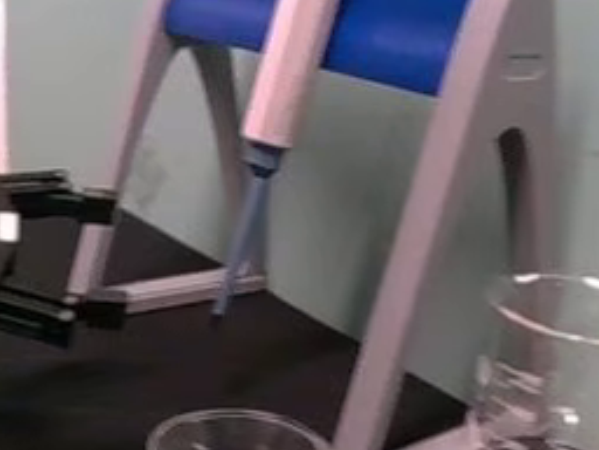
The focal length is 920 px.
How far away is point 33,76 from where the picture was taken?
1076 mm

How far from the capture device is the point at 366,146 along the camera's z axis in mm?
646

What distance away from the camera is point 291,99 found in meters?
0.490

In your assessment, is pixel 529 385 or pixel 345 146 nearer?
pixel 529 385

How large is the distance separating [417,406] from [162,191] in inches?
15.36

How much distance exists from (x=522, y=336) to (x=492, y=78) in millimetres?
116

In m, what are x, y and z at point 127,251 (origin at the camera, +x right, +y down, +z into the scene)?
(-0.152, 0.024, 0.812)

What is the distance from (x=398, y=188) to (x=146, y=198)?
1.143 ft

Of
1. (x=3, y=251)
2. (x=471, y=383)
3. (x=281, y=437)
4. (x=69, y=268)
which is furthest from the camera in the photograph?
(x=69, y=268)

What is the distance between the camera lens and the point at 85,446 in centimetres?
48.6

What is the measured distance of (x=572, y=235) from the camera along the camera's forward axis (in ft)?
1.696

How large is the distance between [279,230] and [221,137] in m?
0.089

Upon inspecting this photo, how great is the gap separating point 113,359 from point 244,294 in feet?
0.539

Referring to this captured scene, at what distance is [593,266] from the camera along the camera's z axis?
0.507 m

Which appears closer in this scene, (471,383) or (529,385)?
(529,385)

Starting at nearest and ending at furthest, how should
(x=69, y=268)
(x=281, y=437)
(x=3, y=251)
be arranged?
(x=281, y=437)
(x=3, y=251)
(x=69, y=268)

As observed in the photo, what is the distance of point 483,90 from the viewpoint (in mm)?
417

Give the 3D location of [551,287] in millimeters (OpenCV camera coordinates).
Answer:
(130, 33, 479)

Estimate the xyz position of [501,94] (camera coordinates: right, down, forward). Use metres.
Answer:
(0.092, -0.058, 0.426)

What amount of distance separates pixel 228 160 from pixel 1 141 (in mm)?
568

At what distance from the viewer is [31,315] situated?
39.8cm

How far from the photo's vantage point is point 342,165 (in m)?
0.666

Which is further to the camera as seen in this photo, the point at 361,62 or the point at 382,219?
the point at 382,219
